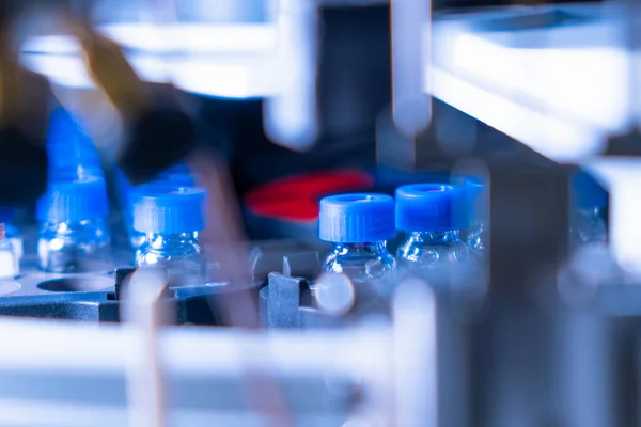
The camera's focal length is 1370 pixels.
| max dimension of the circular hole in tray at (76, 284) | 12 mm |
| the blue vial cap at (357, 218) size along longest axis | 11 mm |
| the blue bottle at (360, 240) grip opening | 11 mm |
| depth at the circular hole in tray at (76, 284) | 221 mm |
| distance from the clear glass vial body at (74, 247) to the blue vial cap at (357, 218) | 71 mm |
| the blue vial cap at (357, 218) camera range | 198 mm |
